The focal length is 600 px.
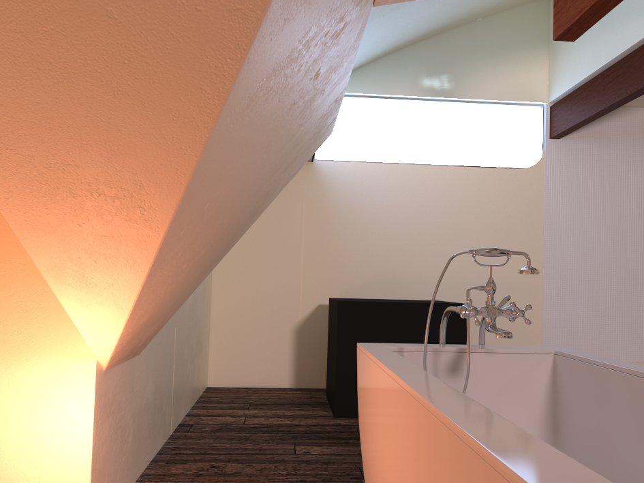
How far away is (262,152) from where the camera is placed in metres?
1.64

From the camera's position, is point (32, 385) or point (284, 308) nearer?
point (32, 385)

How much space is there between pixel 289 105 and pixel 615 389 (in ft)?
4.12

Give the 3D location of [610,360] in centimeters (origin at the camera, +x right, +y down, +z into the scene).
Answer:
(93, 38, 191)

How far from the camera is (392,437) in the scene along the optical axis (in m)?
1.51

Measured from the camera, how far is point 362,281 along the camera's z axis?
5.09m

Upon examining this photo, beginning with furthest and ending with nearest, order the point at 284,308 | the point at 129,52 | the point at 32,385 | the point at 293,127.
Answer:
the point at 284,308, the point at 32,385, the point at 293,127, the point at 129,52

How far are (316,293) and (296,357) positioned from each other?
1.85 ft

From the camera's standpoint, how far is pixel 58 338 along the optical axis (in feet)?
6.54

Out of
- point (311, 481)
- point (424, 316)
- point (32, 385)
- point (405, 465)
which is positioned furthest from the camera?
point (424, 316)

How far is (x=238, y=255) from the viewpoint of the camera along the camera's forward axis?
5.04 meters

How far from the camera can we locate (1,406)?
1971mm

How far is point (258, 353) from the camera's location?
5003mm

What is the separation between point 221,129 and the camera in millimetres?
1146

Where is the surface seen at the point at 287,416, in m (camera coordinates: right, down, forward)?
(-0.23, 1.15, 3.93)

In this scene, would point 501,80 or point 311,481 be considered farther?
point 501,80

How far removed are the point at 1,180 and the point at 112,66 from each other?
1.34 ft

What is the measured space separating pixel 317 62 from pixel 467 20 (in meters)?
4.37

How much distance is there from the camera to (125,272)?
151 centimetres

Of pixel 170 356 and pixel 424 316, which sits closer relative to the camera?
pixel 170 356

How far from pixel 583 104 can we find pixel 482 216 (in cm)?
117

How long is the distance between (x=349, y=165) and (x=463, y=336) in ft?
6.19

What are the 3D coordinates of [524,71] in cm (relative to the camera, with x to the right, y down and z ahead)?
(179, -150, 537)
